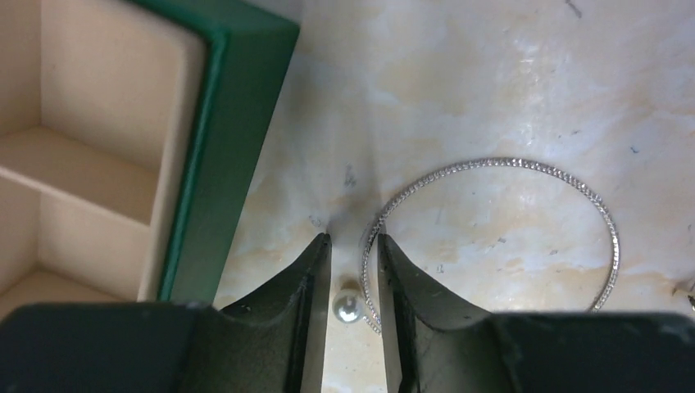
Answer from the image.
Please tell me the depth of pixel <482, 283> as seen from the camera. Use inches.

Approx. 6.1 in

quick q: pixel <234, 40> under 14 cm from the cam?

Yes

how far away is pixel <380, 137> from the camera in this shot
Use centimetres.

Approx. 13.2 cm

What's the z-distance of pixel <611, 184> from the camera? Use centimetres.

Approx. 13.0 cm

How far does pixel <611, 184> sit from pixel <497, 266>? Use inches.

Approx. 2.1 in

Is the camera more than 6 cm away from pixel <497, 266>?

Yes

